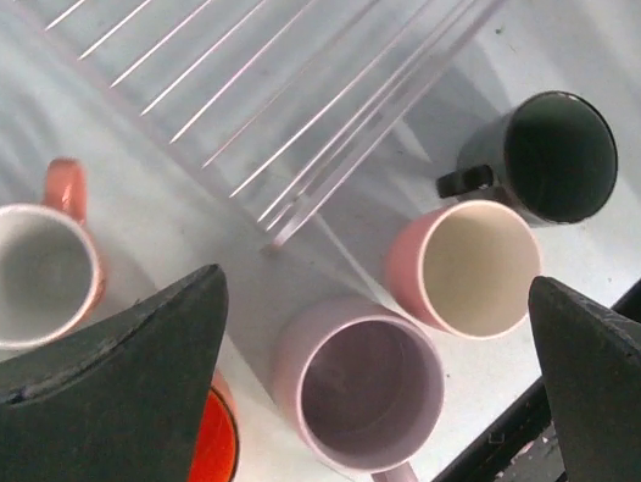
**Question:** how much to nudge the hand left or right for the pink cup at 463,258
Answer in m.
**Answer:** I'd say 0.058 meters to the right.

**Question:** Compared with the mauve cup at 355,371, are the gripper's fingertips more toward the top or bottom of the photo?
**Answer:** The gripper's fingertips are nearer the top of the photo than the mauve cup at 355,371.

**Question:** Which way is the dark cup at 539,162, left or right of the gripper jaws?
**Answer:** I'm going with right.

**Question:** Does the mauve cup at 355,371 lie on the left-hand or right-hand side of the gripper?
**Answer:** Left!

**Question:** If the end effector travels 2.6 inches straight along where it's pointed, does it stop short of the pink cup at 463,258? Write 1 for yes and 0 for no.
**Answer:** 1

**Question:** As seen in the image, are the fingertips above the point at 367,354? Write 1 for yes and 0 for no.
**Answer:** 1.

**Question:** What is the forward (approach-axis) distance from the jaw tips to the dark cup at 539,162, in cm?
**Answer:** 21.3 centimeters along the approach axis.

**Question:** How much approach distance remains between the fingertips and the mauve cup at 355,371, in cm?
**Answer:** Roughly 8.0 centimeters ahead of the tips.

